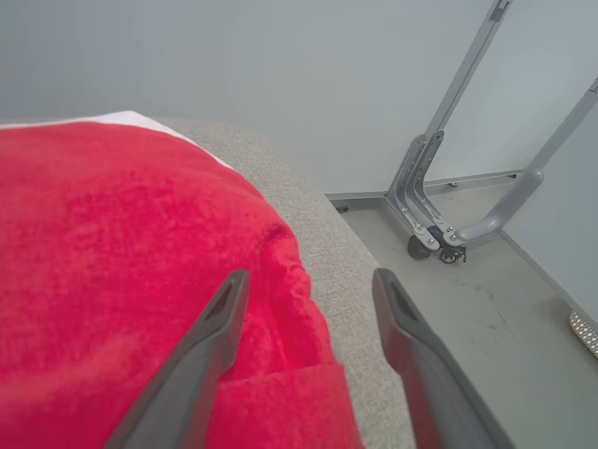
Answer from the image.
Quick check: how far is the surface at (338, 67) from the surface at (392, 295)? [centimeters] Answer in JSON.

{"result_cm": 56}

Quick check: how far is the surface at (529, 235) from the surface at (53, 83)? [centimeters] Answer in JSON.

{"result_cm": 87}

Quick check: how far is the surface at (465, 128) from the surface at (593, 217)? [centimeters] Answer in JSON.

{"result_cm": 35}

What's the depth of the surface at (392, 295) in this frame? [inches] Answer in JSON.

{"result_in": 4}

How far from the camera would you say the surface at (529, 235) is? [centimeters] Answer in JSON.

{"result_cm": 64}

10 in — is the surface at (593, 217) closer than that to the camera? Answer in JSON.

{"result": false}

